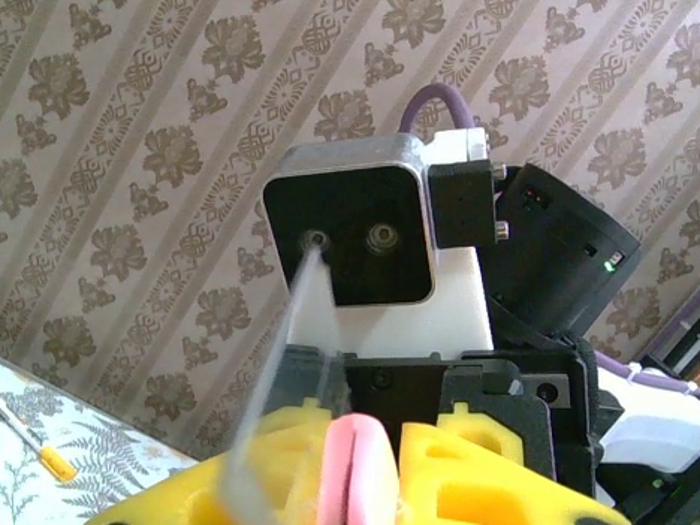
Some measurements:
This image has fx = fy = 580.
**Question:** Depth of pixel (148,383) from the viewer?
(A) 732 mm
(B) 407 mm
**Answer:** A

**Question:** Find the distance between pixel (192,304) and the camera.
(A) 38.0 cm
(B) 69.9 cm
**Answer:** B

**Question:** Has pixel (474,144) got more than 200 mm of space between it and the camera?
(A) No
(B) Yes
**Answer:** A

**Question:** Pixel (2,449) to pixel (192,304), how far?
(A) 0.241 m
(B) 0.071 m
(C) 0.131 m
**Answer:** A

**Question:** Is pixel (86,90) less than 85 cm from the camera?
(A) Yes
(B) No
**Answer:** A

